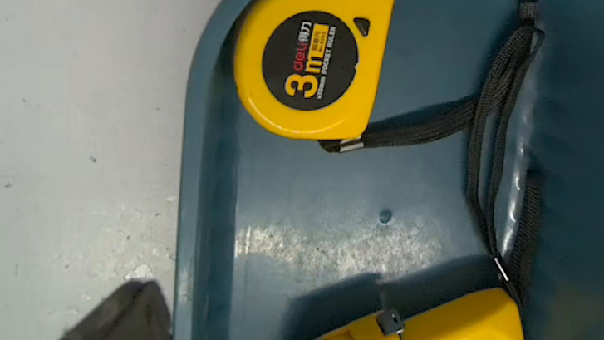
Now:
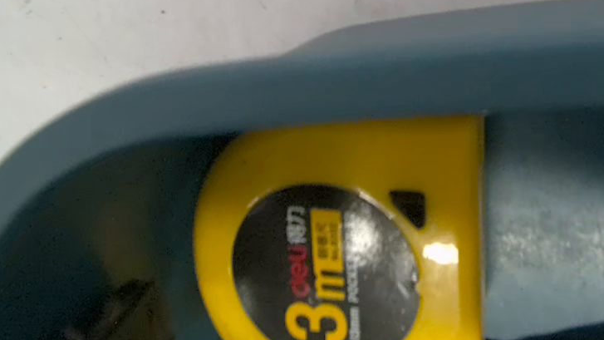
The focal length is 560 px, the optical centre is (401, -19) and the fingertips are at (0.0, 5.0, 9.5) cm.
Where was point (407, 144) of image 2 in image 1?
out of view
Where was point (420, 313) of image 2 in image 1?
[354, 81]
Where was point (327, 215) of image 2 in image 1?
[322, 28]
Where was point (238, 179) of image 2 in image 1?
[279, 5]
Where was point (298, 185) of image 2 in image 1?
[310, 11]
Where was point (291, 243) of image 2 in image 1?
[299, 41]
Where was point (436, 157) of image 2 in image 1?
[378, 4]
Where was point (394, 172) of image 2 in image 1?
[358, 9]
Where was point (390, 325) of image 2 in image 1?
[338, 87]
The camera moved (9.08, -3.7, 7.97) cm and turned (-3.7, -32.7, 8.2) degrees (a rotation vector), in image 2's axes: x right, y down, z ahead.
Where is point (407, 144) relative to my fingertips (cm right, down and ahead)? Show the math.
Same point in image 1: out of view, so can't triangulate
Depth ~ 8.9 cm
Right of the camera ~ 0.1 cm
Down from the camera ~ 2.4 cm
Offset = (right, down, depth) - fingertips = (0.1, 2.4, 8.9) - (0.0, 5.0, 9.5) = (0.1, -2.6, -0.6) cm
Between the fingers? no
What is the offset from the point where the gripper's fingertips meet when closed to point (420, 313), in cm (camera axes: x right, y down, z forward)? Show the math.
Same point in image 1: (354, 81)
Lens distortion: small
With the camera's turn undone = (354, 81) rotated by (3.7, 32.7, -8.2) degrees = (710, 35)
Disparity in x = 710 - 420 = 290 px
Pixels from centre = 710 - 401 = 309 px
Depth = (focal length * move right - pixels from centre * move ahead) / disparity = (560 * 9.08 - 309 * 7.97) / 290 = (5084.8 - 2462.73) / 290 = 2622.07 / 290 = 9.0 cm
Right of the camera ~ 0.3 cm
Down from the camera ~ 5.0 cm
Offset = (right, down, depth) - fingertips = (0.3, 5.0, 9.0) - (0.0, 5.0, 9.5) = (0.3, 0.0, -0.5) cm
Between the fingers? yes
